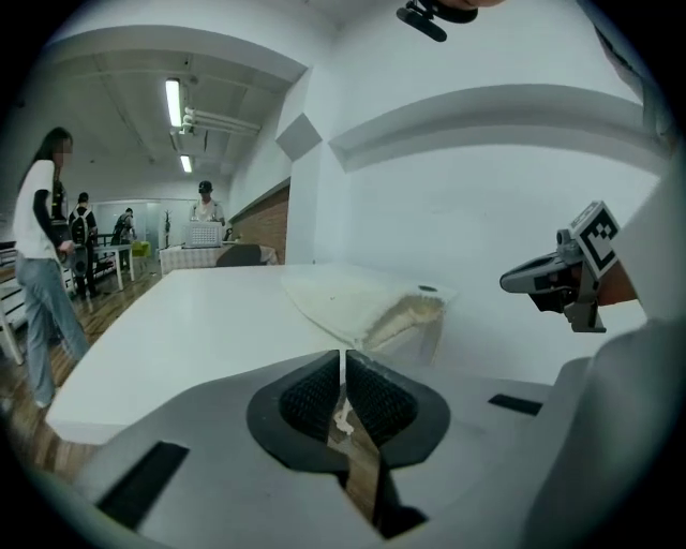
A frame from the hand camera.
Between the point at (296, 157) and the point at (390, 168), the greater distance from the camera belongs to the point at (296, 157).
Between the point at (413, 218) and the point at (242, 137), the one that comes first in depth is the point at (413, 218).
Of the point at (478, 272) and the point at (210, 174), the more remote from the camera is the point at (210, 174).
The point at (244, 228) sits 3269 mm from the camera.
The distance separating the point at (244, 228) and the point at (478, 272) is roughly 4007 mm.
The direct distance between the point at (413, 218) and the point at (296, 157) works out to 953 mm.
